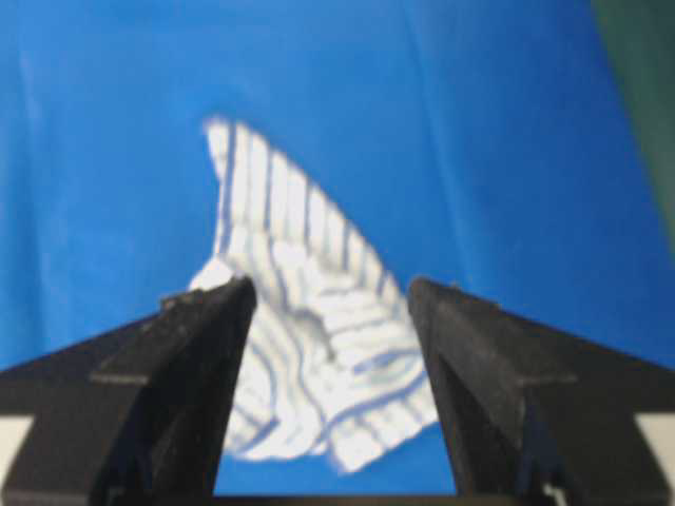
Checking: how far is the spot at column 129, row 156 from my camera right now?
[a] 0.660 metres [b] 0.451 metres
b
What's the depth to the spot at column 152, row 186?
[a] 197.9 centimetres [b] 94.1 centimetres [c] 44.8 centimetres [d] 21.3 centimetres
c
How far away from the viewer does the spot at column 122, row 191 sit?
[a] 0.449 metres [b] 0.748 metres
a
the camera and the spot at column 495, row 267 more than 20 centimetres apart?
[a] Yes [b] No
a
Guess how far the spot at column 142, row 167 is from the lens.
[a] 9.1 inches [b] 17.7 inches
b
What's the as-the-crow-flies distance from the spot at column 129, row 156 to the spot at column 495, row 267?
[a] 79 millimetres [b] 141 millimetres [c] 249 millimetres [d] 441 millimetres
c
